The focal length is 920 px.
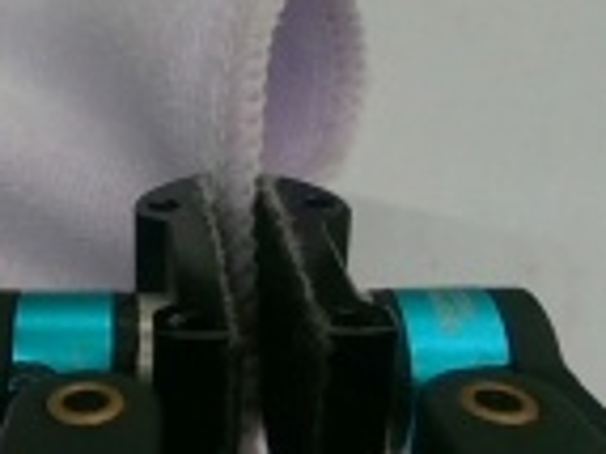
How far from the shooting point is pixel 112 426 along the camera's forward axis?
0.07m

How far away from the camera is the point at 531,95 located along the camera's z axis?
225 mm

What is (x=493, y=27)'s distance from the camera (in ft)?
0.79

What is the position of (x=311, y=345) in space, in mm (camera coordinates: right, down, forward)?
(0, 10, 83)

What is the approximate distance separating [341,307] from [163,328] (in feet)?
0.05

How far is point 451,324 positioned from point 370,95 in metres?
0.15

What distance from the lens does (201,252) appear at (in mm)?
94

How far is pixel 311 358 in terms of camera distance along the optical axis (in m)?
0.08

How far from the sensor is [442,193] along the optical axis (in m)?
0.21

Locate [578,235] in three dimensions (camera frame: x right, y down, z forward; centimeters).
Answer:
(5.5, 0.2, 20.1)

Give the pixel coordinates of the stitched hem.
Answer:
(243,243)

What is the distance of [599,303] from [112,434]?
0.14 m

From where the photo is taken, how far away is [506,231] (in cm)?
20.1

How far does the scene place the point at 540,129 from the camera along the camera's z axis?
0.22m
